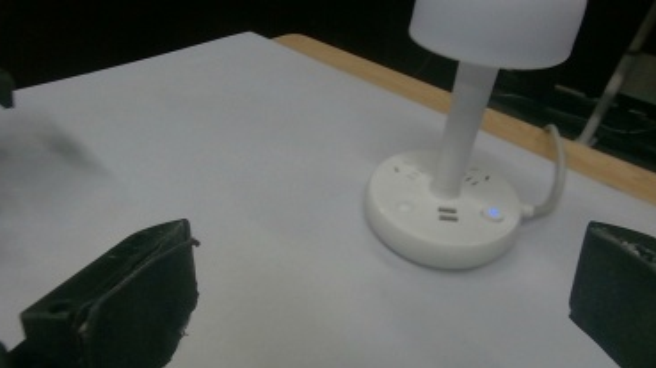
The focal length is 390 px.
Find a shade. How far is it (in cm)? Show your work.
Location: (493, 32)
Edge pixels: (411, 34), (575, 34)
Size in pixels = 575 - 411 = 164 px
True size ≈ 8.2 cm
Distance = focal length · true size / size in pixels = 390 · 8.2 / 164 = 19.5 cm
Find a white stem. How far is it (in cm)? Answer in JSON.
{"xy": [475, 77], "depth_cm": 22.9}
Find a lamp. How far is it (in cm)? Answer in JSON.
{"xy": [447, 210], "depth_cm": 28.1}
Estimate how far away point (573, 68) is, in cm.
192.0
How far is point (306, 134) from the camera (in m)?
0.405
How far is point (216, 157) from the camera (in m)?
0.366
